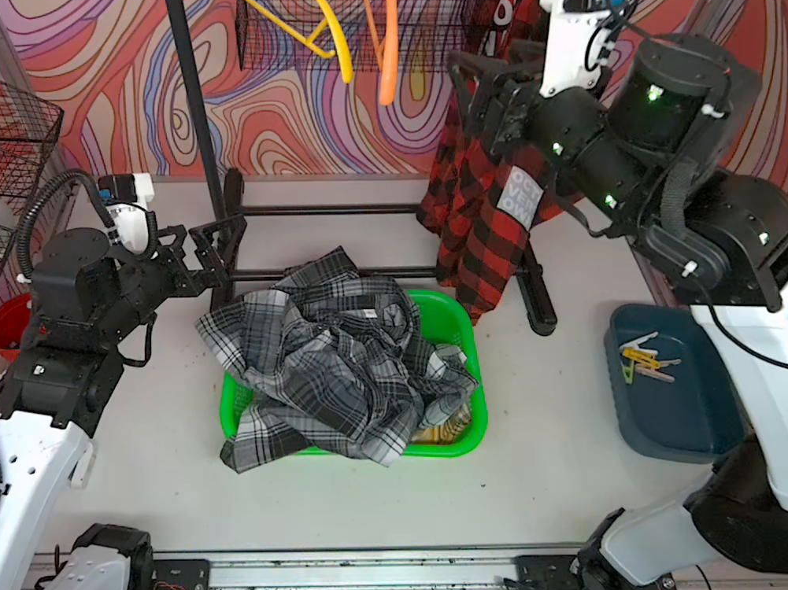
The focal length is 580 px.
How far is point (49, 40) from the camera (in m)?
1.007
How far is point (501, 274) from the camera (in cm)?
79.4
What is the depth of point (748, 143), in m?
0.884
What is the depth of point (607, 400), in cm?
92.3
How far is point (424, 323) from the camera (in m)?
0.921
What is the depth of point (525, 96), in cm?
43.6
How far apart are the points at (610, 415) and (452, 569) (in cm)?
35.0
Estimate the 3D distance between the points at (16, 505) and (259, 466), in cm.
36.3
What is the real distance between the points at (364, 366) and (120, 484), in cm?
39.4
